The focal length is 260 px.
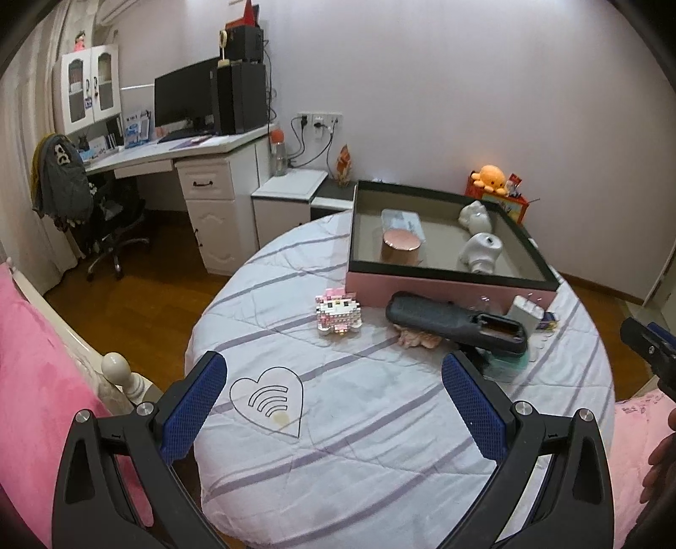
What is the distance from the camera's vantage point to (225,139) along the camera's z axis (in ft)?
3.126

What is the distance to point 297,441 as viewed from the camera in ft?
0.559

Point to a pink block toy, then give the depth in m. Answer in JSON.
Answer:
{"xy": [338, 312], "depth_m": 0.246}

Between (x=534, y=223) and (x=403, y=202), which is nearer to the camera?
(x=403, y=202)

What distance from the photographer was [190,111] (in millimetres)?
1112

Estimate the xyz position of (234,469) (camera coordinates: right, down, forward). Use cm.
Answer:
(-7.4, 14.6, 14.8)

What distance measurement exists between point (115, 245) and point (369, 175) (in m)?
1.727

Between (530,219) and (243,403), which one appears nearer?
(243,403)

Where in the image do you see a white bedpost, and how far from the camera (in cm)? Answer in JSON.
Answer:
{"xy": [115, 367], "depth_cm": 34.8}

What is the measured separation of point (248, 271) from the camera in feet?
1.051

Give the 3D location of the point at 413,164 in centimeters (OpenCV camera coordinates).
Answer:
(45.0, -62.4, 127.8)

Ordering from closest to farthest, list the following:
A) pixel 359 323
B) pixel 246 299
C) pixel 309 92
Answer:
pixel 359 323 < pixel 246 299 < pixel 309 92

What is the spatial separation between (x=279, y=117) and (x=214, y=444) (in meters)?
1.511

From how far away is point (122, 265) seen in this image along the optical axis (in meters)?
1.398

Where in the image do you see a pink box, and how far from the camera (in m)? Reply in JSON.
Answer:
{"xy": [447, 289], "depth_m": 0.257}

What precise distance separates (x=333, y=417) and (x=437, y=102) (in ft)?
4.647

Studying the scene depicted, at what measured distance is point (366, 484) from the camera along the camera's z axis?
5.67 inches

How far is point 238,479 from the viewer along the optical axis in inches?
5.60

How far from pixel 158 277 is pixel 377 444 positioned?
1.601 m

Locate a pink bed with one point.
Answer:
(30, 380)

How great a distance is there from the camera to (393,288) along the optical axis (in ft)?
0.868
